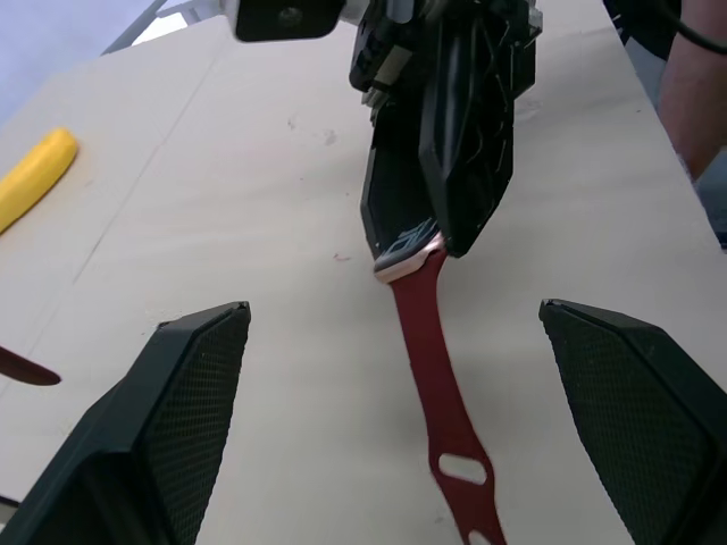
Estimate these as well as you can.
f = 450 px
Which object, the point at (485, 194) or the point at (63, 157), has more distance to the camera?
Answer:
the point at (63, 157)
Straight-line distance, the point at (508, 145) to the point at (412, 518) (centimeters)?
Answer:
about 13.9cm
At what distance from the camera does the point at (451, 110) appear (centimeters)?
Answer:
about 12.3cm
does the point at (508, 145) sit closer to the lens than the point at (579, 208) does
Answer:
yes
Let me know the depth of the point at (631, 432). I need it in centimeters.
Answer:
about 7.3cm
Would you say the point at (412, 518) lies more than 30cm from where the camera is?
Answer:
no
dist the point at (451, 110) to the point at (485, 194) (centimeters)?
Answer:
about 2.5cm
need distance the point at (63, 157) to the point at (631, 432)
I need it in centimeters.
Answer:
about 62.8cm
